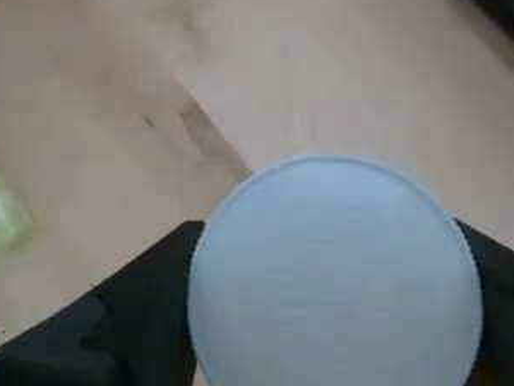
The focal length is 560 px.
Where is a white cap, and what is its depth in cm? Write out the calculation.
Pixel: (333, 295)
Opposite edges: (189, 305), (480, 305)
Size in pixels = 480 − 189 = 291 px
Physical size ≈ 4.4 cm
Depth = focal length × physical size / size in pixels = 560 × 4.4 / 291 = 8.5 cm
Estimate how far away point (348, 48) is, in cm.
19.0
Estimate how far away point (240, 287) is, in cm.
8.7
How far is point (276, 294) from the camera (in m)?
0.086
